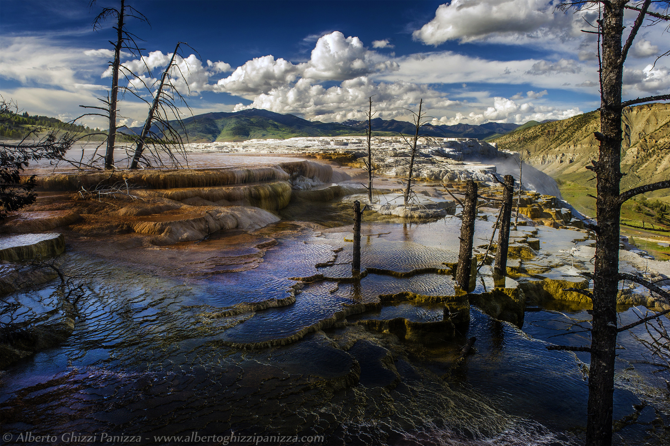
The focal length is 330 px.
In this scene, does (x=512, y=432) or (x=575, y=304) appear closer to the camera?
(x=512, y=432)

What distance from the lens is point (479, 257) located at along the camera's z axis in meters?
11.0

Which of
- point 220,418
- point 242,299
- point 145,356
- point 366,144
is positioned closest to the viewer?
point 220,418

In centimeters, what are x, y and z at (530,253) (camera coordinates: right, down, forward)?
(721, 112, 1233)

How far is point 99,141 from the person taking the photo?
105ft

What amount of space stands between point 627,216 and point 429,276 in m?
61.2

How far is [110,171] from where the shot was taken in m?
13.8

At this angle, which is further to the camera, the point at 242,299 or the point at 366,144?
the point at 366,144

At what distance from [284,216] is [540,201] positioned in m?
20.2

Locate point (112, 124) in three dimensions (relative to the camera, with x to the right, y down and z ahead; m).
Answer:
(-8.62, -3.81, 12.93)

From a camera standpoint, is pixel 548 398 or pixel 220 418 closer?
pixel 220 418

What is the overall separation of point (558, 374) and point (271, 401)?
5744mm

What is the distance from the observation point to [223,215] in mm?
13367

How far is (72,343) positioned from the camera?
5.94m

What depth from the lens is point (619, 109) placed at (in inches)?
129

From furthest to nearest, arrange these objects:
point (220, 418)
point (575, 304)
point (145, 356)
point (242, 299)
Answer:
point (575, 304) → point (242, 299) → point (145, 356) → point (220, 418)

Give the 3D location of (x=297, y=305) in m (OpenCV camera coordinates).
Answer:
(-0.87, 1.93, 7.82)

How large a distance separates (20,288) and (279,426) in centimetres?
685

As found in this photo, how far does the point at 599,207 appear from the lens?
352 cm

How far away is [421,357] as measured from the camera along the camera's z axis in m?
6.71

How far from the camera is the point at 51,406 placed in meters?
4.55

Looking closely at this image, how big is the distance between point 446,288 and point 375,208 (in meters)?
10.7

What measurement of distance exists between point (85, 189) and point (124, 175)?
1543 millimetres
